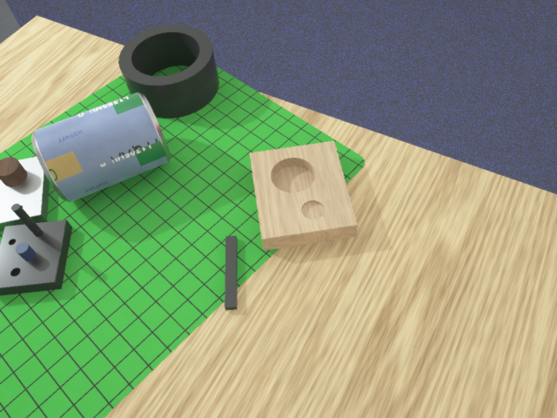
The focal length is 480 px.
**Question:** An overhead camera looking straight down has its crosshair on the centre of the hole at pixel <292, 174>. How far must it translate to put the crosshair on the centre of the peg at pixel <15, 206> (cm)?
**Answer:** roughly 24cm

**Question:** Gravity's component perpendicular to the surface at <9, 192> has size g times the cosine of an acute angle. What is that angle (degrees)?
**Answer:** roughly 0 degrees

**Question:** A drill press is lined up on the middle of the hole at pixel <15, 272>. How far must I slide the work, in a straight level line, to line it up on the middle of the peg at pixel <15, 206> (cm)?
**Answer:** roughly 4cm

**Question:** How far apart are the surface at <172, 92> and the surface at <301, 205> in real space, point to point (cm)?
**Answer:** roughly 19cm

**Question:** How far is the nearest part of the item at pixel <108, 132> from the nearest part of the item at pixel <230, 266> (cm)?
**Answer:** roughly 10cm

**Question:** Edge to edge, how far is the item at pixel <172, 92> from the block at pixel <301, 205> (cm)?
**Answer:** roughly 10cm

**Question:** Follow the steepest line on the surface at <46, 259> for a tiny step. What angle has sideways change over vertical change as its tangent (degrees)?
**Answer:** roughly 90 degrees

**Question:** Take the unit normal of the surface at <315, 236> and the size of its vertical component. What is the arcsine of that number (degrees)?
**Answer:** roughly 0 degrees

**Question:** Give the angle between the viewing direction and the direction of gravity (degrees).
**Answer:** roughly 34 degrees

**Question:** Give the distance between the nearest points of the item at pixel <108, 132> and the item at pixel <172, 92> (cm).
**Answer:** roughly 2cm

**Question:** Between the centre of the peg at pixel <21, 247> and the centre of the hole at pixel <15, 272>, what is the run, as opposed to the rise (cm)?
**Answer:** roughly 2cm

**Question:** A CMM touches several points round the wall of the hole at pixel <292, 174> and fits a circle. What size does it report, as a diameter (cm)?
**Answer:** roughly 4cm

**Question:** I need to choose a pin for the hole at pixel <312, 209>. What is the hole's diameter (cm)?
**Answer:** roughly 2cm

